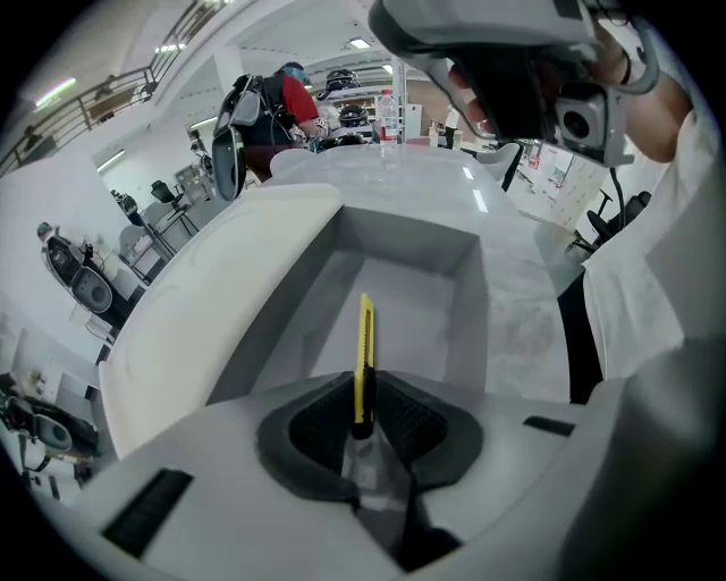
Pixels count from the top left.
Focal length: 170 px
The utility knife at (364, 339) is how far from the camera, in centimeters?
12.2cm.
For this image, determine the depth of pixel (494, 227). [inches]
8.5in.
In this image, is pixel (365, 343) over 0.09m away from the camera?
Yes.
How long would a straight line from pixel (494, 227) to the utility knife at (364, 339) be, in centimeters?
25.8cm.
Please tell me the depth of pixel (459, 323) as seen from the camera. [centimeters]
12.0cm.
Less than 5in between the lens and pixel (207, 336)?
Yes.
